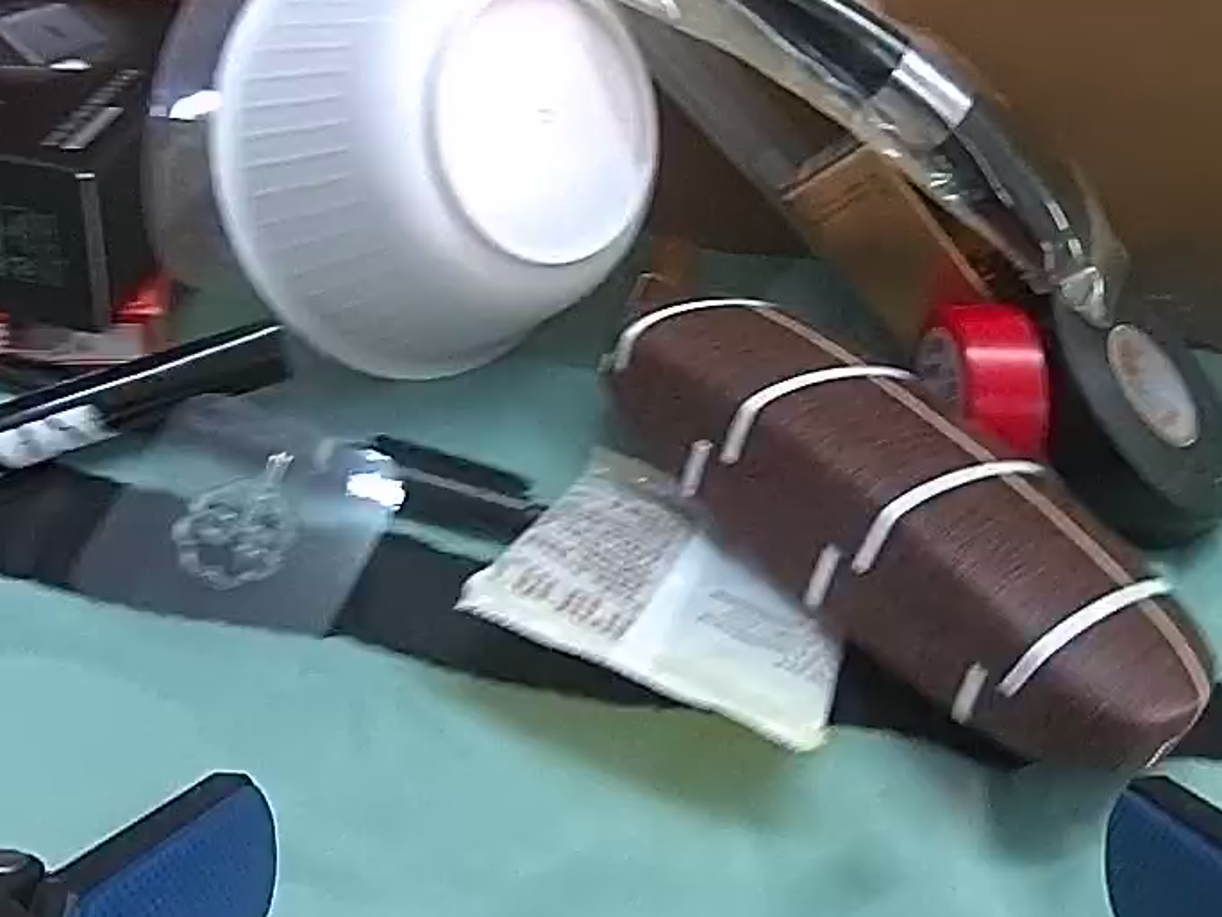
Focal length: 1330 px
Moving the folded paper near 676,612 toward the black tape roll near 1153,395: is that a move to the left or to the right in this view?

right

Which horizontal direction does the red tape roll near 983,363 take toward the folded paper near 676,612 in this image, right or left?

left

Compared with the tipped white bowl near 440,147, is the folded paper near 676,612 on the right or the left in the picture?

right

relative to the folded paper near 676,612, is the tipped white bowl near 440,147 down or up in the photo

up

Given the folded paper near 676,612, is the black tape roll near 1153,395 down or up from it in the picture?

up

Starting at the red tape roll near 983,363 in the picture, would you move down or up to reach the folded paper near 676,612?

down

